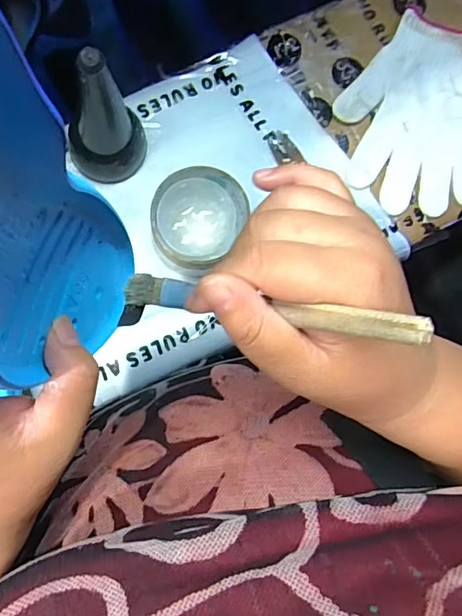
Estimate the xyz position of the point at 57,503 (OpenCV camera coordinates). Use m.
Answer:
(-0.103, 0.115, 0.289)

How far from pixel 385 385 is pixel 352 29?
433 mm

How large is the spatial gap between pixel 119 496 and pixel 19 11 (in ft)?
1.521

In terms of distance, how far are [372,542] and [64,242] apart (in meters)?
0.168

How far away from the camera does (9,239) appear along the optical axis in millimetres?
157

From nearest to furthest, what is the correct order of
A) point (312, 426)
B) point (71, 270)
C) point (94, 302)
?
1. point (71, 270)
2. point (94, 302)
3. point (312, 426)

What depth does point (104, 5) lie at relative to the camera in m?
0.520

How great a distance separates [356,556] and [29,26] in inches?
20.67

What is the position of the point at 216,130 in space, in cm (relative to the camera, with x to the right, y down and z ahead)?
(-1.5, -17.0, 47.6)

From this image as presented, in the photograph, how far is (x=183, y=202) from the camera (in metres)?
0.442

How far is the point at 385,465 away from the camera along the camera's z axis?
0.957 feet

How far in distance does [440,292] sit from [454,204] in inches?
7.72

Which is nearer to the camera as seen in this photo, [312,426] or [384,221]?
[312,426]

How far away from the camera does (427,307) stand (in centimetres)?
68.7

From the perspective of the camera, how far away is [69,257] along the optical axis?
216 mm

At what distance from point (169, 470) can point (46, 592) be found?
105 mm

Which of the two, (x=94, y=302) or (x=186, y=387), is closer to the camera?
(x=94, y=302)

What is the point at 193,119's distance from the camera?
47.1cm

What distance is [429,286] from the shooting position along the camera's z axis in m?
0.681

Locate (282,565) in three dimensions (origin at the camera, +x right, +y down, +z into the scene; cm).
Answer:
(1.7, 8.9, 17.6)

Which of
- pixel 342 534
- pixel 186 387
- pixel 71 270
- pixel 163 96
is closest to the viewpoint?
pixel 342 534

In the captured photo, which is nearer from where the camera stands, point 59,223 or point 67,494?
point 59,223

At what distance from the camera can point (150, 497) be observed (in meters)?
0.260
